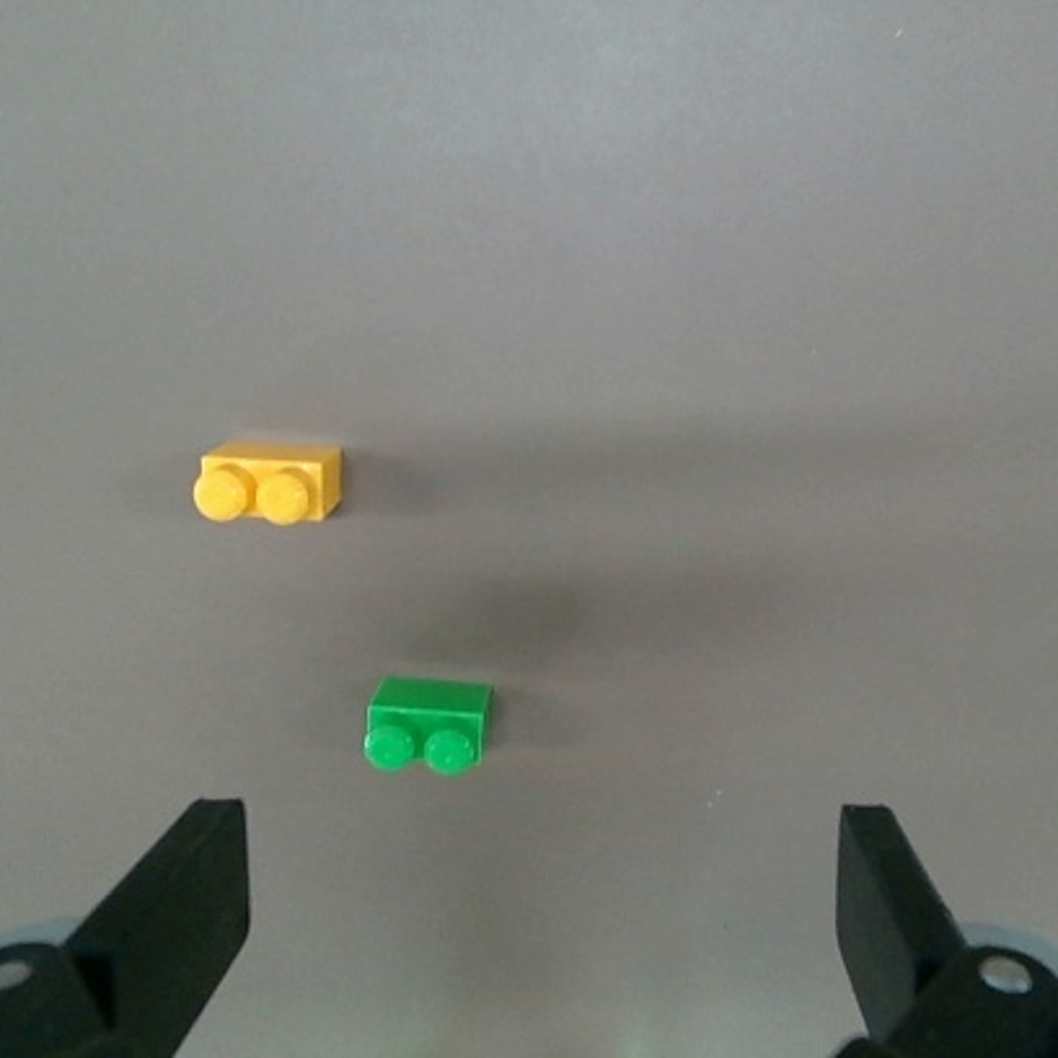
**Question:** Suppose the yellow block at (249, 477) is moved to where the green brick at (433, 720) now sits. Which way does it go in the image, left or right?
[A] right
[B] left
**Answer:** A

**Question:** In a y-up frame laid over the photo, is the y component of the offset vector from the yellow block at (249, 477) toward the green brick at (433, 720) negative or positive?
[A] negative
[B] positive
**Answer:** A

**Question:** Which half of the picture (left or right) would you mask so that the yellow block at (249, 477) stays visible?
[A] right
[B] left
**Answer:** A

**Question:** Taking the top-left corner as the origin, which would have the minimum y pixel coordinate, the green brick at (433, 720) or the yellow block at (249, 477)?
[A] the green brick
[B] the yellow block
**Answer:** B

